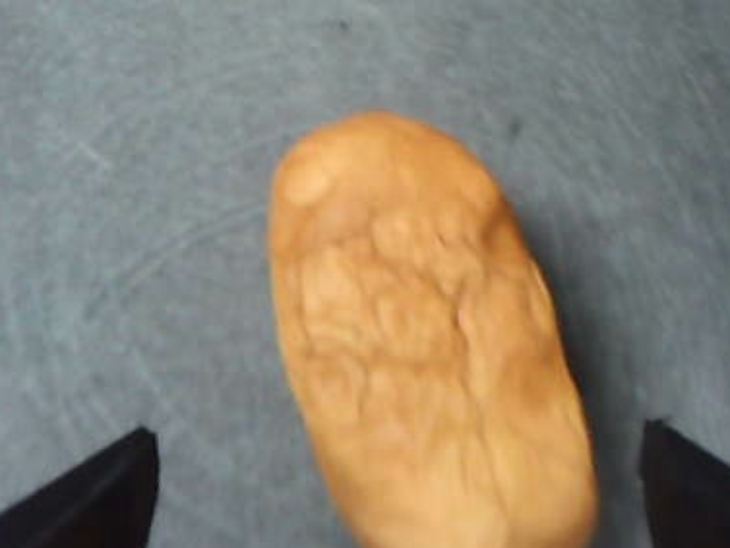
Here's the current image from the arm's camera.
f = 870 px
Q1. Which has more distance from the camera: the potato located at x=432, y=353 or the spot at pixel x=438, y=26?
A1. spot at pixel x=438, y=26

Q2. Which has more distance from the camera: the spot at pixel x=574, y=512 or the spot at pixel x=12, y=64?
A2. spot at pixel x=12, y=64

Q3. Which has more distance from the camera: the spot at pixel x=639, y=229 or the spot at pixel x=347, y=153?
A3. spot at pixel x=639, y=229

